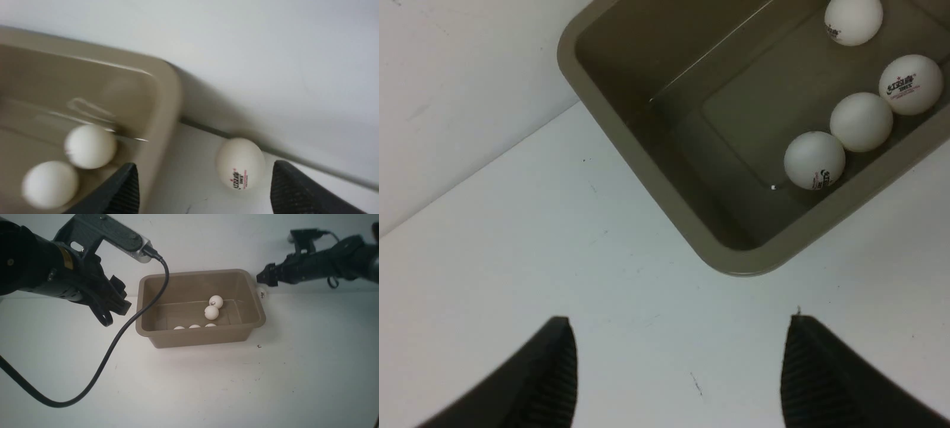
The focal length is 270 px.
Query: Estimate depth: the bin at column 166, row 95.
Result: 16.8cm.
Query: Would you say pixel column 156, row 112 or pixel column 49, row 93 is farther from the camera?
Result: Pixel column 49, row 93.
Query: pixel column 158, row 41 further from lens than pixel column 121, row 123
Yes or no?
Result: No.
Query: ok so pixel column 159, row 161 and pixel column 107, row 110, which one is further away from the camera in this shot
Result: Pixel column 107, row 110.
